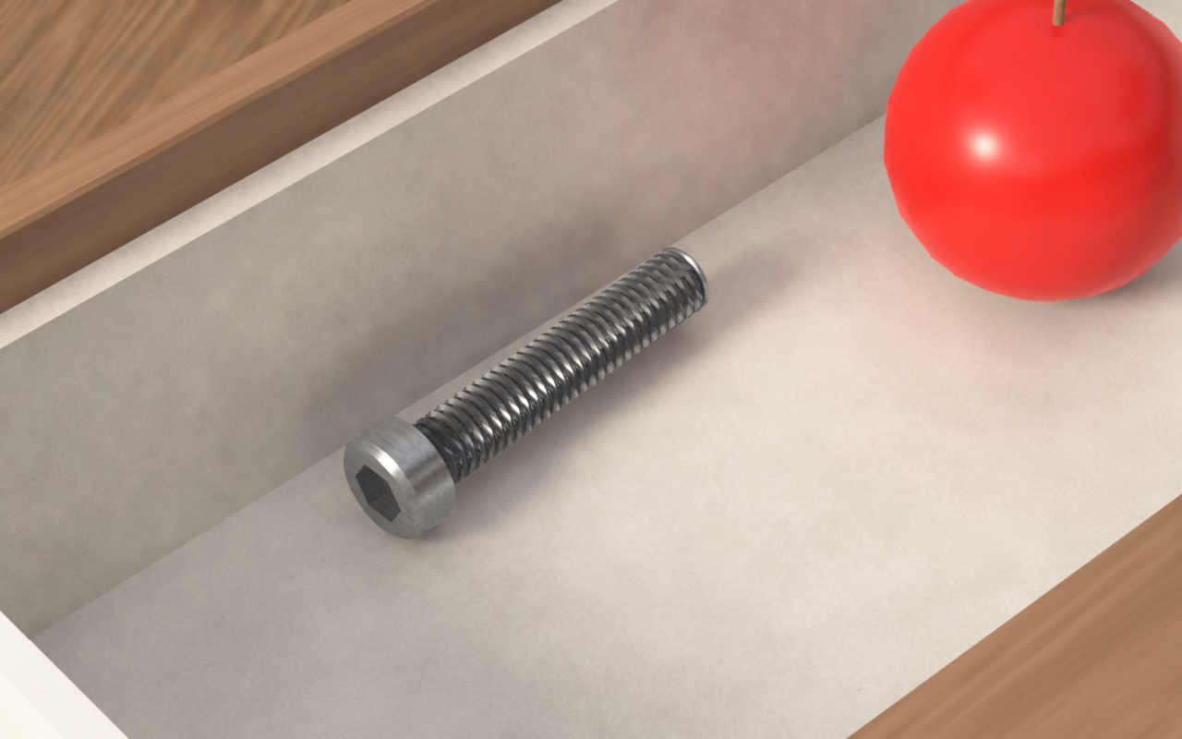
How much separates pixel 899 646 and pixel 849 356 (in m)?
0.09

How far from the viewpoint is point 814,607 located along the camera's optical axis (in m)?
0.68

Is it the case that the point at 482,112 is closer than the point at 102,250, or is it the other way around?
the point at 102,250

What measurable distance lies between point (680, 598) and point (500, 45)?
12.1cm

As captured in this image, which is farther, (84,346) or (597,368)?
(597,368)

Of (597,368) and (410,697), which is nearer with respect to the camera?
(410,697)

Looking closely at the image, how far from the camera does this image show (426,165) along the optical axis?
0.69m

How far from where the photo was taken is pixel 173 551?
69.7 cm

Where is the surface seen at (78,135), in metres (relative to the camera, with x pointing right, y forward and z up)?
(-0.444, 2.871, 0.203)

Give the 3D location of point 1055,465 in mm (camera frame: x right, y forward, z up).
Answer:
(100, 708, -20)

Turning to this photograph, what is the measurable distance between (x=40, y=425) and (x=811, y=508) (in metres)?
0.16

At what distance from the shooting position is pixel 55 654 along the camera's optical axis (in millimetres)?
678

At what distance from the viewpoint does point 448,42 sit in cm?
68.3

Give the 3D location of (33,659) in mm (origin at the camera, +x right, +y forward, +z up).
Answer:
(-97, 573, -50)

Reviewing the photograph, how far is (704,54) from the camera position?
2.398 ft

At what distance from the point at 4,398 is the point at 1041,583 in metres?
0.21

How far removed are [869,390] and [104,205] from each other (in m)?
0.18

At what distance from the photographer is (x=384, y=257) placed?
0.69 metres

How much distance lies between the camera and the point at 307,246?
0.67m

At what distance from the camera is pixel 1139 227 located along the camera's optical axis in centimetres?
70.8

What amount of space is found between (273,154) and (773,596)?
0.14 metres
